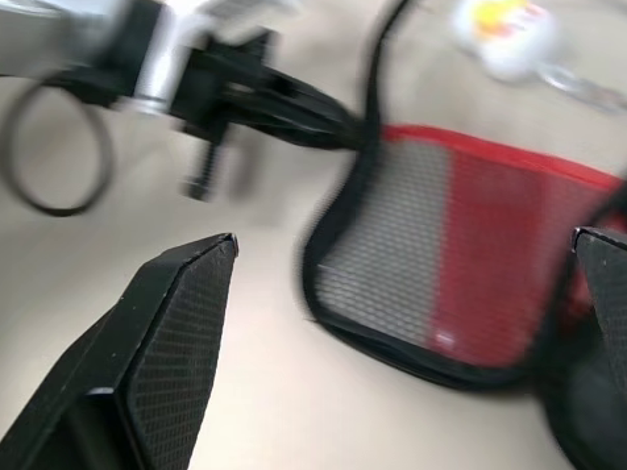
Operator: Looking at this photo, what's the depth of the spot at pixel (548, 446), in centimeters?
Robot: I'd estimate 20 centimeters.
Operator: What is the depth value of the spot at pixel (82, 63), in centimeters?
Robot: 24 centimeters or so.
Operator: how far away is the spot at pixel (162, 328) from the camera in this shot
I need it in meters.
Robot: The depth is 0.07 meters.
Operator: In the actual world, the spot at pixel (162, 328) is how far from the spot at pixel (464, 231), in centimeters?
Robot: 20 centimeters
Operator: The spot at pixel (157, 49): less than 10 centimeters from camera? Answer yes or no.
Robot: no
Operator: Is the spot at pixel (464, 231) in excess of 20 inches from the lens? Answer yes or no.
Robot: no
